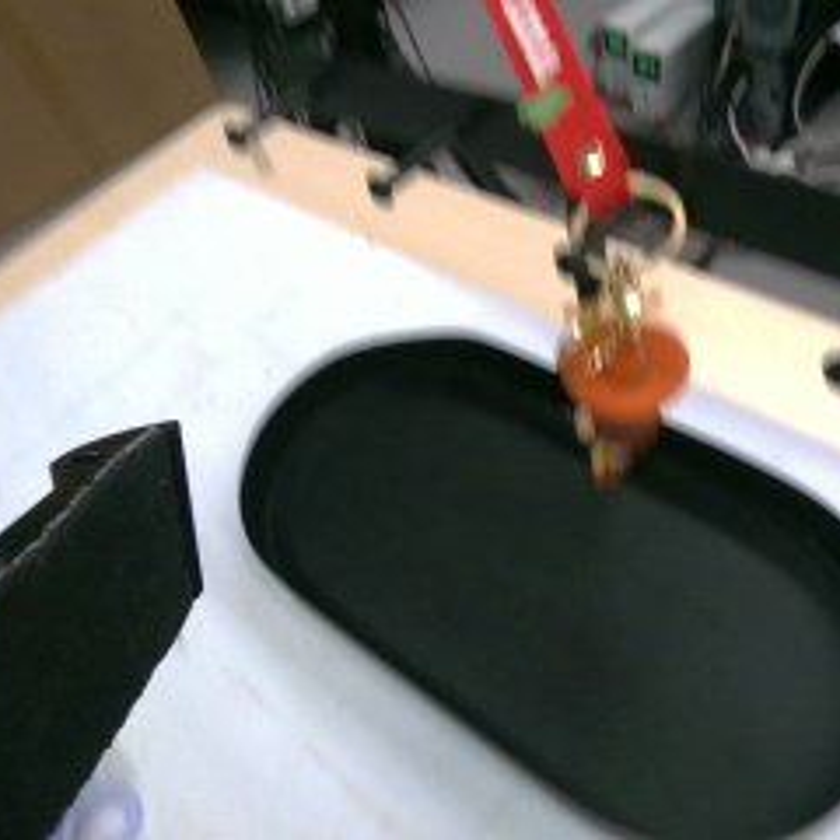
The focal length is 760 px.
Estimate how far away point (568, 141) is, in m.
0.193
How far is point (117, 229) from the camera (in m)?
0.557
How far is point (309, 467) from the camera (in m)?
0.389
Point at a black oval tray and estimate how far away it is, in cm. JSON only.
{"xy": [649, 624], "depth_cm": 30.7}
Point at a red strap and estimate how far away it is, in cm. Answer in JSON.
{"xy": [561, 103], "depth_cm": 19.5}
